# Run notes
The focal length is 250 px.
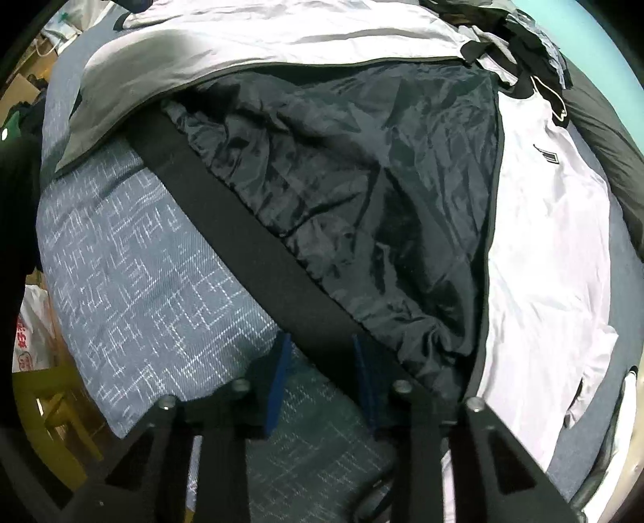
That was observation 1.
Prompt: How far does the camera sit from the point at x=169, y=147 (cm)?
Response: 13.2 cm

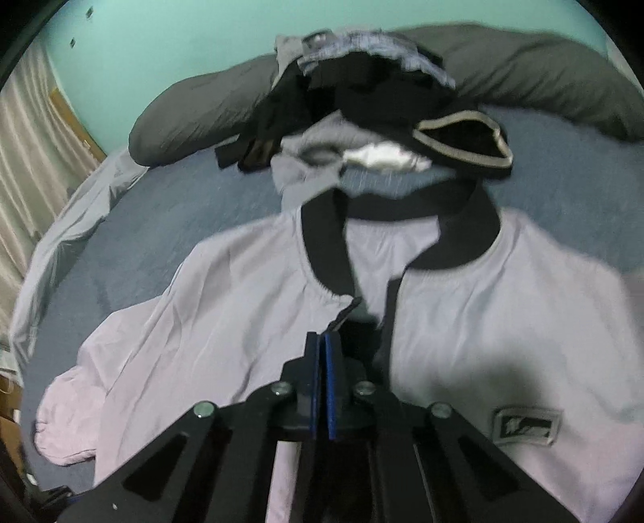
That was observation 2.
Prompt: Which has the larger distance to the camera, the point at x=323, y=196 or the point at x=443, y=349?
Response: the point at x=323, y=196

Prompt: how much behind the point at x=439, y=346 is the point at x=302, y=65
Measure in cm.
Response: 17.2 cm

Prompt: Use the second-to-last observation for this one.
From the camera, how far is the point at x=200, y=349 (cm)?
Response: 11.1 cm

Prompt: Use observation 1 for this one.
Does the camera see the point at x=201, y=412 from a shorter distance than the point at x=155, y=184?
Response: yes

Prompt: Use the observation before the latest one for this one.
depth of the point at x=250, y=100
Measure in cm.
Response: 12.4 cm

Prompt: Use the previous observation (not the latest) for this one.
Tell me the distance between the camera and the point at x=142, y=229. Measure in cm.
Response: 12.0 cm

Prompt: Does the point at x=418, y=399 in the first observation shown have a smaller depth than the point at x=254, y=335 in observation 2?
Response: yes

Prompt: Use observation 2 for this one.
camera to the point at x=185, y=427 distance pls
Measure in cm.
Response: 5.2 cm

